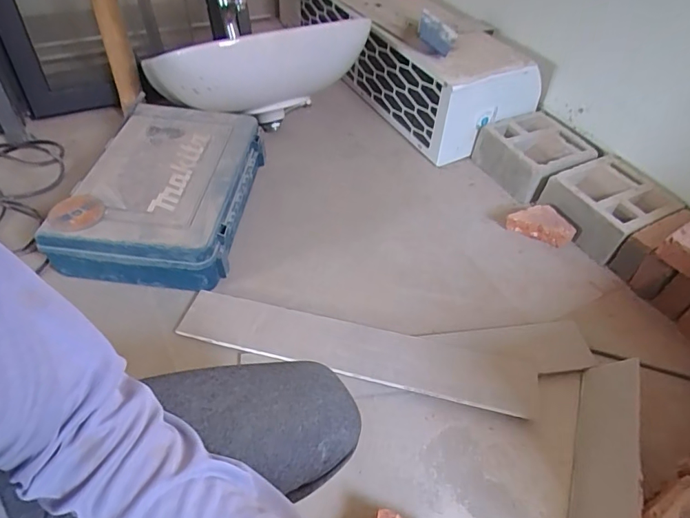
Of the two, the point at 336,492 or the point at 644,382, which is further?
the point at 644,382

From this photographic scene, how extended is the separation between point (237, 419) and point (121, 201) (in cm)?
55.0

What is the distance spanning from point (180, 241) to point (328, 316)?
28.4 cm

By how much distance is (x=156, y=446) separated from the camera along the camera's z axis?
334 mm

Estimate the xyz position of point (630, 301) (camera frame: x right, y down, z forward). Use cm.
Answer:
(56.5, 8.4, 90.2)

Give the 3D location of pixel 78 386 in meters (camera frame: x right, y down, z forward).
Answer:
(-0.182, 0.087, 0.311)

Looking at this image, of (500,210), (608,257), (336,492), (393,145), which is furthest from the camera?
(393,145)

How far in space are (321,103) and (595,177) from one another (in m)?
0.674

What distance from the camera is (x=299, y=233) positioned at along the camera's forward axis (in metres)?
0.997

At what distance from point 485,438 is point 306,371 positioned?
1.275 ft

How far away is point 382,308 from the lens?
0.822m

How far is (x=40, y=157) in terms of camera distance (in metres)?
1.003

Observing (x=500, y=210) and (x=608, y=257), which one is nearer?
(x=608, y=257)

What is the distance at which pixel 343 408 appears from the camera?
1.439ft

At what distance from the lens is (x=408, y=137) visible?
1.201 meters

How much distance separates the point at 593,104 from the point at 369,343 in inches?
31.61

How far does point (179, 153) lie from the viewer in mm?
893

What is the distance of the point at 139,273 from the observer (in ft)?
2.595

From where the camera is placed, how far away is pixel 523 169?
3.453 feet

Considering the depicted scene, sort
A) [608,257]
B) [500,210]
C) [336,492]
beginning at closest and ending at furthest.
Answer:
[336,492], [608,257], [500,210]

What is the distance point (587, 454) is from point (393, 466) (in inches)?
11.32

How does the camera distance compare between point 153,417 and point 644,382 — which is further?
point 644,382

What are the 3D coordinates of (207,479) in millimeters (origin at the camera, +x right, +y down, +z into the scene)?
(-102, 163, 338)
